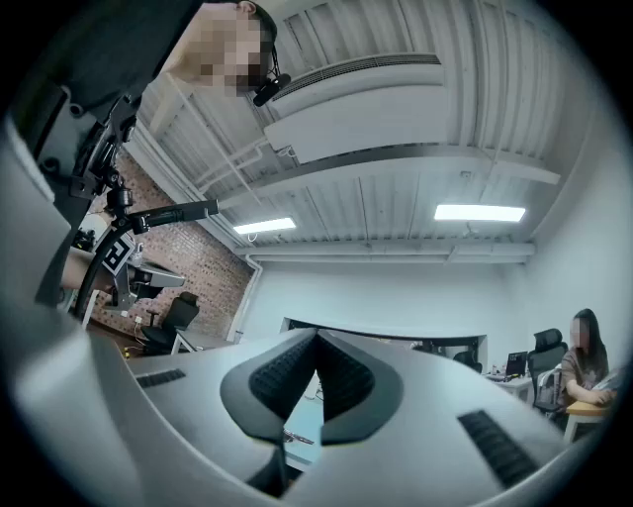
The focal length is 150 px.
ok so the red brick wall at (x=188, y=267) and pixel (x=401, y=126), which one is further away from the camera in this shot
1) pixel (x=401, y=126)
2) the red brick wall at (x=188, y=267)
-> 2) the red brick wall at (x=188, y=267)
I need to know: is pixel (x=289, y=237) over 7.2 metres from the camera?
1) Yes
2) No
-> 2) No
What's the range from the camera to pixel (x=367, y=264)?
1) 2.60 metres
2) 4.54 metres
-> 1) 2.60 metres
What is the direct line distance between the red brick wall at (x=188, y=267) and pixel (x=204, y=199)?
1) 0.77 metres
2) 1.14 metres
-> 2) 1.14 metres
